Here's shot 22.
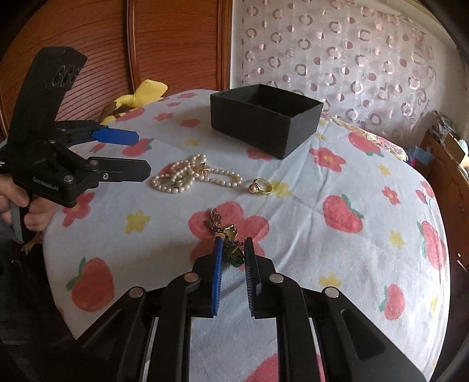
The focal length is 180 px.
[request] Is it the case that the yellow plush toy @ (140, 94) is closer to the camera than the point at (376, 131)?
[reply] yes
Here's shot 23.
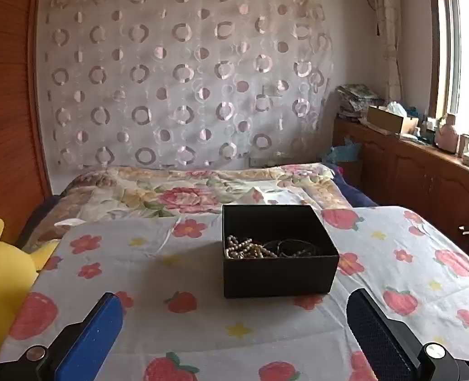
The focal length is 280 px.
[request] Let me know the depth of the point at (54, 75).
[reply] 170.9 centimetres
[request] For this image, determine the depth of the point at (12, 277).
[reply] 45.2 centimetres
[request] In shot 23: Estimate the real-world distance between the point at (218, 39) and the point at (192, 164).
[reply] 101.2 centimetres
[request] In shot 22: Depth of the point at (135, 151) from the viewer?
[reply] 22.8 centimetres
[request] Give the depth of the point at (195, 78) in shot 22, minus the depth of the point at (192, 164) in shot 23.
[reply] -122.5 centimetres
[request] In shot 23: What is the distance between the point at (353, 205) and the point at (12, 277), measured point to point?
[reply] 127.3 centimetres
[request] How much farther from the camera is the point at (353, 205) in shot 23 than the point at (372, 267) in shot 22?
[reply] 107.0 centimetres
